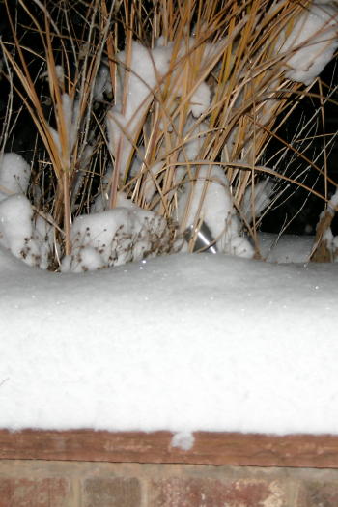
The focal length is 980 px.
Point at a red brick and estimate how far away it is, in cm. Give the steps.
Position in the image: (215, 493)
Edges: (153, 492), (283, 494)
Size in the image = √((283 − 153)² + (494 − 492)²) = 130 px
True size ≈ 19.5 cm
Distance = focal length × true size ÷ size in the image = 980 × 19.5 ÷ 130 = 147.0 cm
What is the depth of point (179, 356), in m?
1.411
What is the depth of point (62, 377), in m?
1.421
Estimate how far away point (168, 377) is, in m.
1.407
